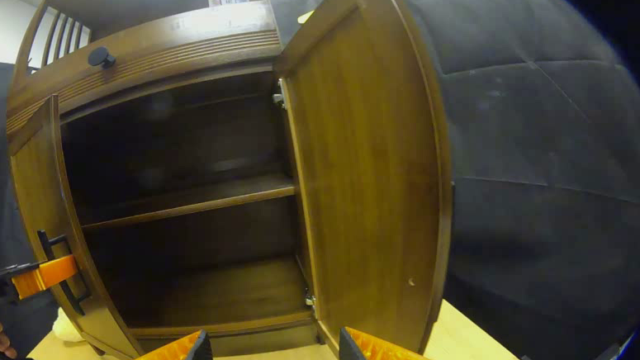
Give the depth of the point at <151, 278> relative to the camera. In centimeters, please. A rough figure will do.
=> 59
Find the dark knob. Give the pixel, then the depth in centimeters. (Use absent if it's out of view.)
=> <101, 58>, 26 centimetres
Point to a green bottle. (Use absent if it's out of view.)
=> absent
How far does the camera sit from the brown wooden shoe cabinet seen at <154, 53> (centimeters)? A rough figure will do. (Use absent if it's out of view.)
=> 31
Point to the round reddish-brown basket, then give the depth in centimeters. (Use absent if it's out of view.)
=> absent
